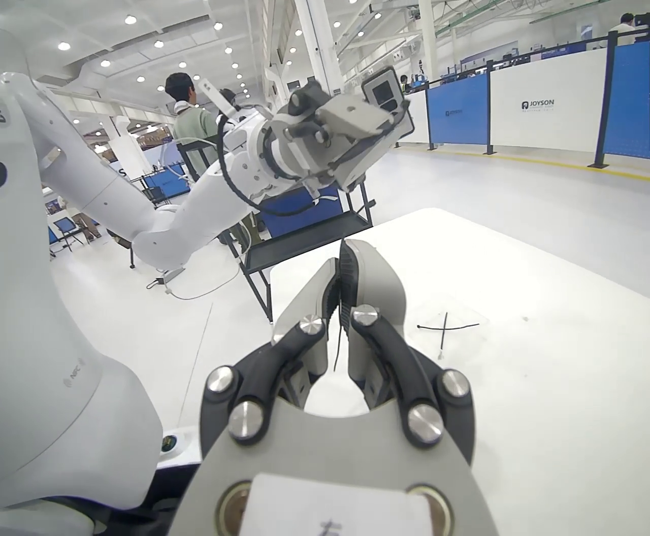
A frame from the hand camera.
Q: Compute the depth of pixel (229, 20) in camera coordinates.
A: Approx. 433.4 cm.
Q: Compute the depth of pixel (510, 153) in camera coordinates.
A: Approx. 302.6 cm.
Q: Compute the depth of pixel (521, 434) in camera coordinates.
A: Approx. 26.1 cm.
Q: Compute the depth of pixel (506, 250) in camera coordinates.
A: Approx. 54.0 cm.
